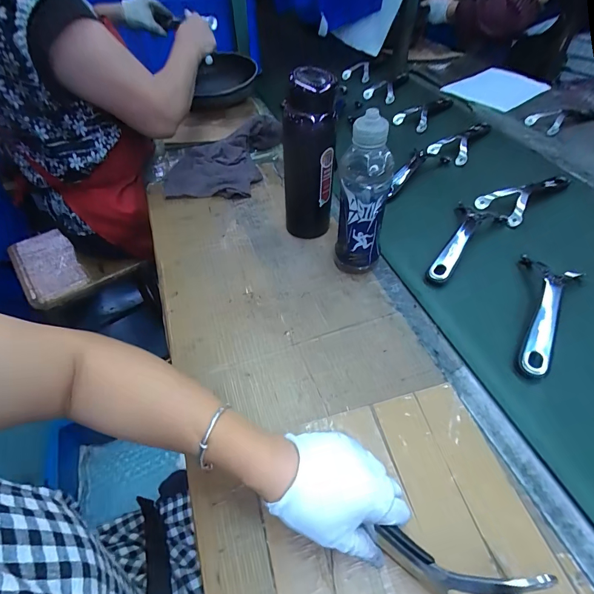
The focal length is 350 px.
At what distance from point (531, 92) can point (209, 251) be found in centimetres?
118.0

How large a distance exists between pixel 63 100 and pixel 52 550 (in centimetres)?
68.0

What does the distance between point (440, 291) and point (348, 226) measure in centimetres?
17.1

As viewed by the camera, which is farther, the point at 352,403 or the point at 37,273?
the point at 37,273

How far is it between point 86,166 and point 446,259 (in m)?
0.67

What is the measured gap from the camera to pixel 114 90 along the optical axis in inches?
22.42

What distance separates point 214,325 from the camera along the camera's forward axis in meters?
0.50

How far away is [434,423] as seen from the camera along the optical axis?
39.4 centimetres

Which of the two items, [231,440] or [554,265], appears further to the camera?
[554,265]

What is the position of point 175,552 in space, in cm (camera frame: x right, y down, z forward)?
(-13.8, 28.9, 40.2)

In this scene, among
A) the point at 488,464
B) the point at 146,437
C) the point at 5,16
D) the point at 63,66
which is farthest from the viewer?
the point at 63,66

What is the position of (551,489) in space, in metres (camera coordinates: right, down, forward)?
(0.252, 0.190, 0.351)

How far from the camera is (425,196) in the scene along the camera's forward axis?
70.3 centimetres

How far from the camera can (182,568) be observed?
385mm

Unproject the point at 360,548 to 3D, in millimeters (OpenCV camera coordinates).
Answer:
(54, 214, 302)

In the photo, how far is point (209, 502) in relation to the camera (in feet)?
1.17

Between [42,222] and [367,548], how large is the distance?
4.300 feet

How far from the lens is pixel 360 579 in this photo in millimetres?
310

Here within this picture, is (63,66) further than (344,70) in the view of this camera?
No

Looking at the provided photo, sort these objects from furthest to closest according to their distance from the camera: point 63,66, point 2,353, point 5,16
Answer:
point 63,66, point 5,16, point 2,353

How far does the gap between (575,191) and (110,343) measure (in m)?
0.85

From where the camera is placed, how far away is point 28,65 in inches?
20.82

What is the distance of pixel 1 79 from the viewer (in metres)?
0.55
